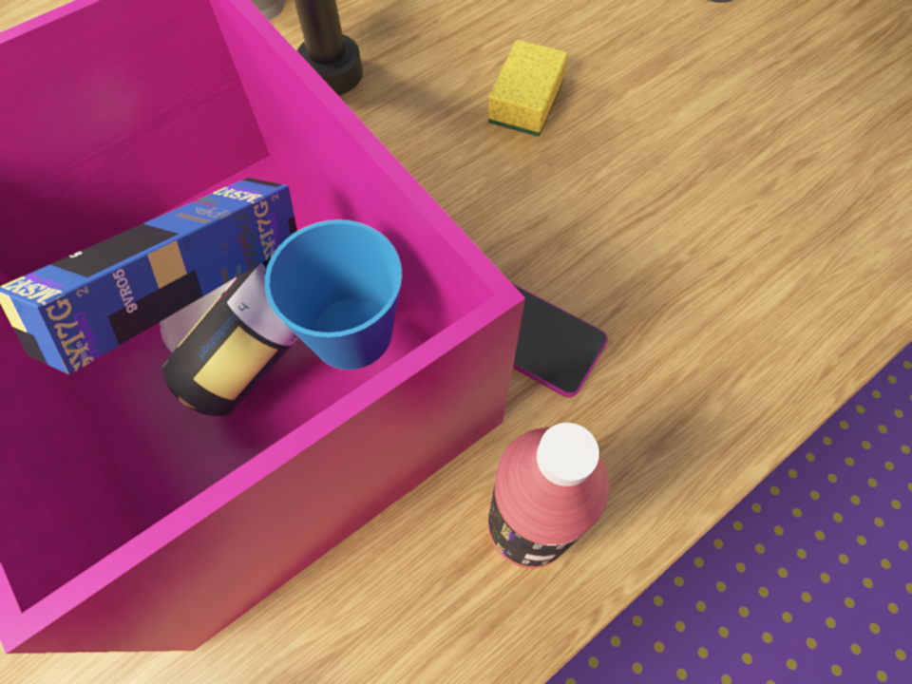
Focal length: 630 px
Is the bottle at (546,494) set back farther from the camera than the jar at (229,348)? Return a boolean. -> False
Give me the depth of pixel (21,138). Round it. -> Approx. 0.51 m
Depth of the box at (146,274) from the viewer? Round it. -> Approx. 0.37 m
Identify whichever of pixel (779,615) and pixel (338,229) lies farther from the camera. -> Pixel (779,615)
What's the range from the camera to the cup at (337,291)? Round it. -> Approx. 0.49 m
the depth at pixel (211,500)? Round it. -> Approx. 0.31 m
what's the gap in depth from pixel (399,375) to pixel (238,428)
Round it. -> Approx. 0.21 m
